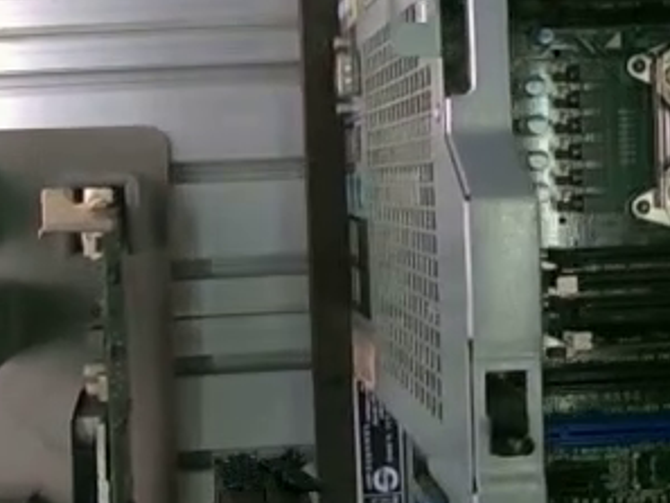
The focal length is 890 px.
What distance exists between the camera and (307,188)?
1.163 feet

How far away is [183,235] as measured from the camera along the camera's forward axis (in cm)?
36.3

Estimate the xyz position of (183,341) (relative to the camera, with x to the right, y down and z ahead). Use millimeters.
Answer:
(-63, 37, 366)

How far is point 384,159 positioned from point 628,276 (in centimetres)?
13.5

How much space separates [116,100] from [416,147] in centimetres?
15.8

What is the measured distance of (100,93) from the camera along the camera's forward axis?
13.92 inches

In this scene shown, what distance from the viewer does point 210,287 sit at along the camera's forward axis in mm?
366

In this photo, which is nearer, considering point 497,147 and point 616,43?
point 497,147

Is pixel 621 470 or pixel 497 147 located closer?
pixel 497 147

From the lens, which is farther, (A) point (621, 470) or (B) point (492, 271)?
(A) point (621, 470)

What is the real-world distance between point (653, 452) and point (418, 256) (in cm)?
18.3

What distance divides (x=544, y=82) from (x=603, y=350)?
0.358 feet

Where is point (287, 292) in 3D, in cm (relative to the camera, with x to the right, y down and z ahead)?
(-2.0, 1.7, 37.1)

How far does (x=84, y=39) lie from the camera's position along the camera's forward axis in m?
0.351

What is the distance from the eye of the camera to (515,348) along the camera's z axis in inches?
8.26

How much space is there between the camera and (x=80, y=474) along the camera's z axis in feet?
0.933

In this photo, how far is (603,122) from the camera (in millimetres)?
365
